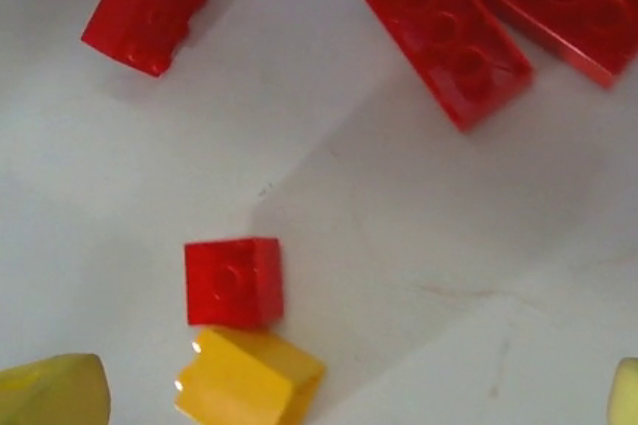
is the yellow brick at pixel (247, 387) to the right of the robot's gripper? True or false?
Answer: false
If the gripper stays put, does the red lego brick at pixel (458, 47) need to shift left to align with it? True or false?
Answer: true
in the picture, is the red lego brick at pixel (458, 47) down or up relative to the yellow brick at pixel (247, 387)?
Answer: up
Picture the gripper moving 7cm forward the way it points: would its fingertips end up short of the red lego brick at pixel (458, 47)? True or false?
Answer: true
